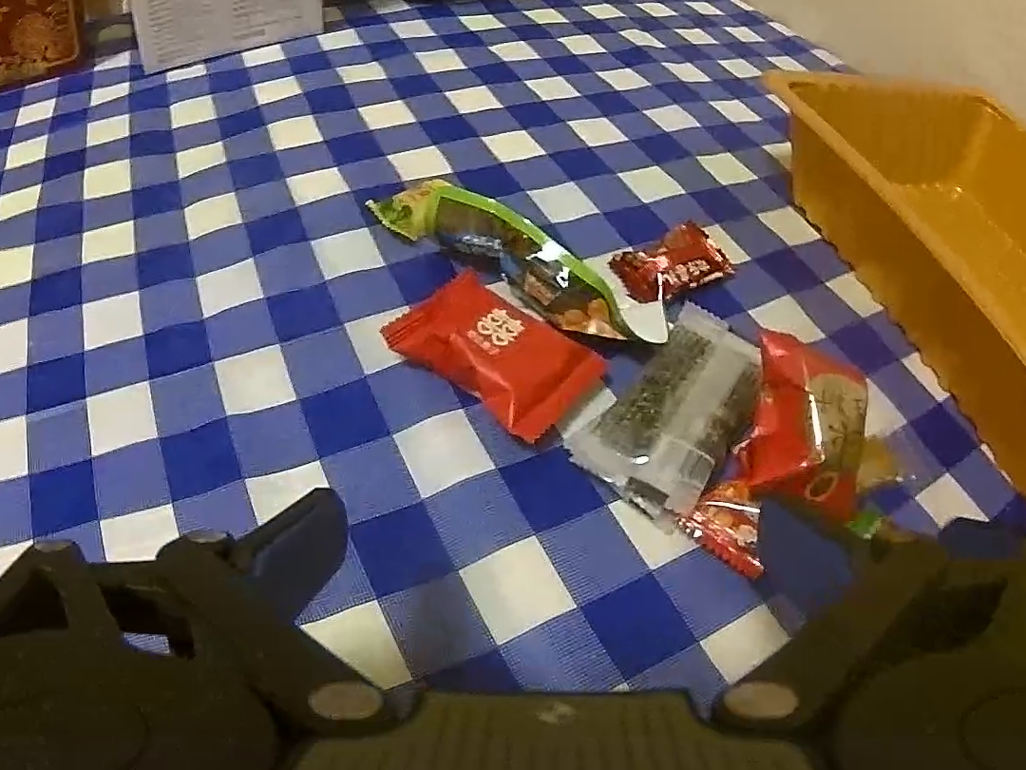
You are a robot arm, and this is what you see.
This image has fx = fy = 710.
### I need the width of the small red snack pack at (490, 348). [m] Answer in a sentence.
The real width of the small red snack pack at (490, 348) is roughly 0.035 meters.

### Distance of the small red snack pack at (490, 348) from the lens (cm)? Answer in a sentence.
The distance from the camera to the small red snack pack at (490, 348) is 24.7 centimeters.

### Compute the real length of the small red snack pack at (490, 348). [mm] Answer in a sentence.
Tip to tip, the small red snack pack at (490, 348) measures about 67 millimeters.

